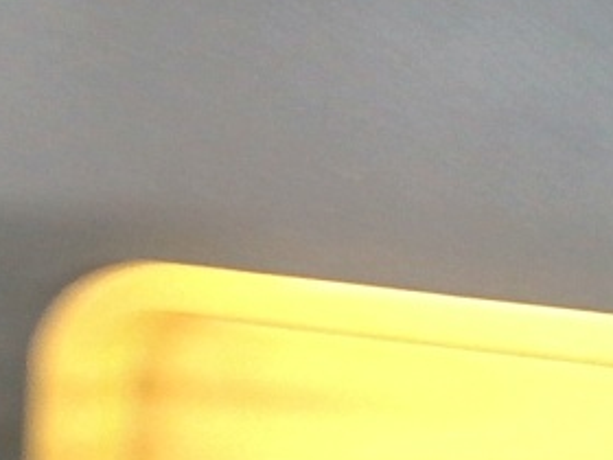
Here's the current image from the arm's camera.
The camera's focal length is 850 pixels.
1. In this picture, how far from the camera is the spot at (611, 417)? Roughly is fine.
The spot at (611, 417) sits about 0.29 metres away.
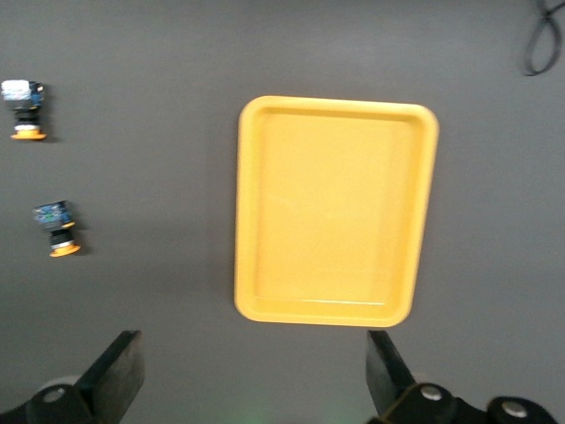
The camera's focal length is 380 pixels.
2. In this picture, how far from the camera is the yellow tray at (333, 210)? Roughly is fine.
The yellow tray at (333, 210) sits about 0.57 metres away.
